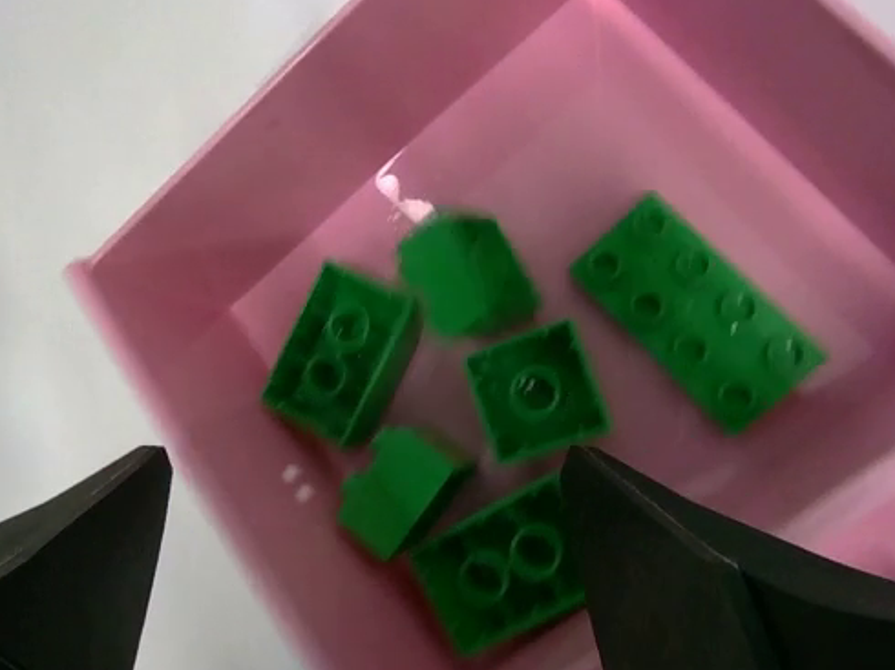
Question: whats the distance gripper tips -> the narrow pink bin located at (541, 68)
Answer in inches. Reply in plain English.
Answer: 5.6 inches from the fingertips.

